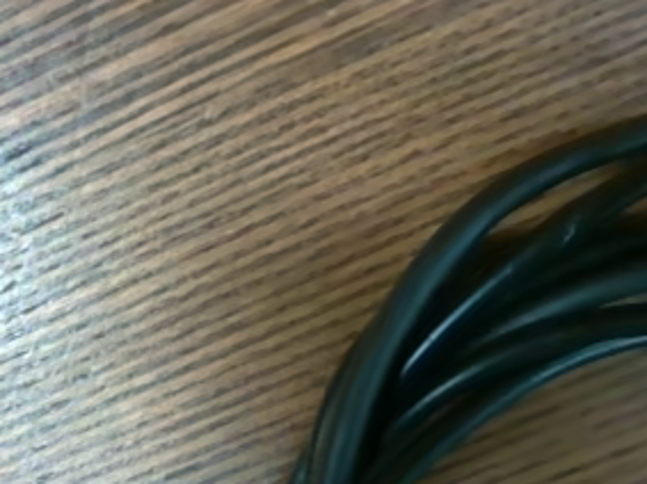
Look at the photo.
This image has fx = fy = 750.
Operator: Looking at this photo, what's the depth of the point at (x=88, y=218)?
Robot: 92 mm
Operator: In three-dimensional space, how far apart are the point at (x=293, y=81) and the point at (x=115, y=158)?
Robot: 23 mm
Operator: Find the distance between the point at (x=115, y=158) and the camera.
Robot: 91 mm
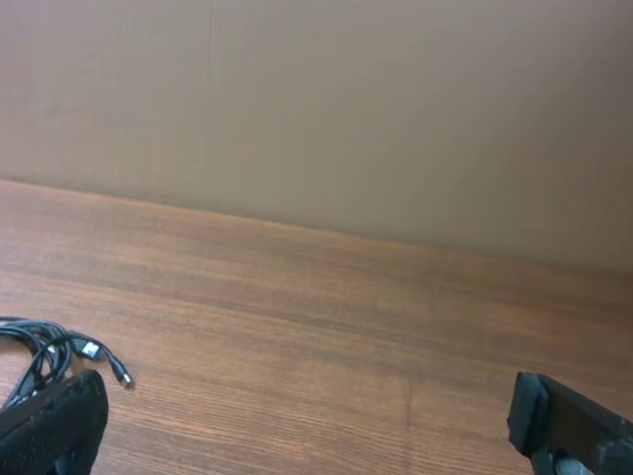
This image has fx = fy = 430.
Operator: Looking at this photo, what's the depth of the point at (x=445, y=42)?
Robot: 530 mm
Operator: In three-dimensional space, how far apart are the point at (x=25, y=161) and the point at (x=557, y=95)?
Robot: 772 mm
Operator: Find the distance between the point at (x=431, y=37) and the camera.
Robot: 529 mm
